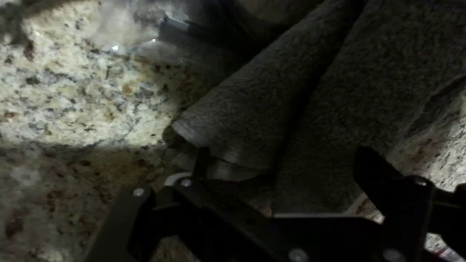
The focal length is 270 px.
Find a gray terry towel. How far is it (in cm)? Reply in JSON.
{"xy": [398, 63], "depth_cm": 13.3}
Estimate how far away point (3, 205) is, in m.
0.127
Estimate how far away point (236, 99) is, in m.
0.155
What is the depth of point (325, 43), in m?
0.147
